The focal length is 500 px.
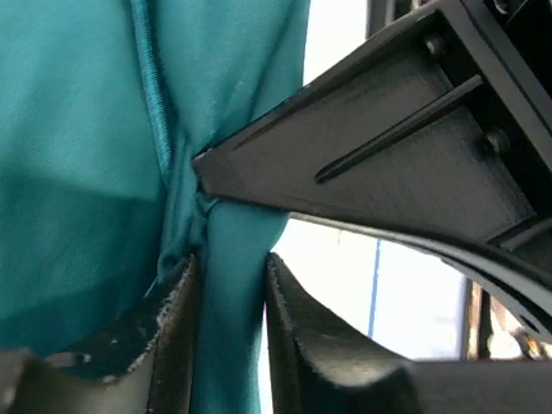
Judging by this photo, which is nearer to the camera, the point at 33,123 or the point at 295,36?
the point at 33,123

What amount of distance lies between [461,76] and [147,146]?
87mm

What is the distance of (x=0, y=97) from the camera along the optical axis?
10.1 cm

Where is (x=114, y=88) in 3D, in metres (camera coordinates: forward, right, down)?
(0.129, -0.043, -0.031)

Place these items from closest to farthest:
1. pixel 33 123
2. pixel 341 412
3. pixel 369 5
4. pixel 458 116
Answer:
pixel 341 412 < pixel 33 123 < pixel 458 116 < pixel 369 5

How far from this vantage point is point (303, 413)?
80 mm

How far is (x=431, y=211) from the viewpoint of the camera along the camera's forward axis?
0.14 meters

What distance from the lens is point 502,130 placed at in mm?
131

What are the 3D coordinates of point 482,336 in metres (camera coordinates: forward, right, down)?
(0.700, 0.276, 0.174)

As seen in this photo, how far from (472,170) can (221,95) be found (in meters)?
0.07

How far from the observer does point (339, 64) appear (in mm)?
140

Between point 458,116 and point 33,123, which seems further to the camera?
point 458,116

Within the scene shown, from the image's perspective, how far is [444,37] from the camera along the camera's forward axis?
135mm

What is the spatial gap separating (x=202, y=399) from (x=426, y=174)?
0.09 metres

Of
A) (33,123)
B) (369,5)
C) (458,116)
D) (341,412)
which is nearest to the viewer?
(341,412)

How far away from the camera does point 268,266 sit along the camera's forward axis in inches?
5.48

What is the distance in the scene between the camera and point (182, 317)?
11.9 cm

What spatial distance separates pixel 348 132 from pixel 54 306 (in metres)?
0.09

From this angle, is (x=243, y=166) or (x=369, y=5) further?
(x=369, y=5)

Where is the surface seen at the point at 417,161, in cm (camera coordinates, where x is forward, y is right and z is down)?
(13.9, 3.8, -1.2)

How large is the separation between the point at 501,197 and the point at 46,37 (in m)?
0.12

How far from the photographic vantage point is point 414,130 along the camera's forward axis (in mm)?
138

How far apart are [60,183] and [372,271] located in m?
0.25
